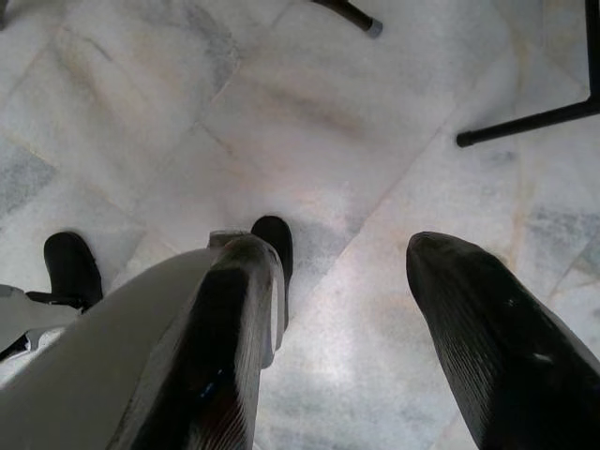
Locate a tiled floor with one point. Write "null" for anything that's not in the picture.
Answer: [309, 121]
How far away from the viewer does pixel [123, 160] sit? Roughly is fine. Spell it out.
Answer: sixty-two centimetres
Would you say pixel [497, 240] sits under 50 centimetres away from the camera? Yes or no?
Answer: no
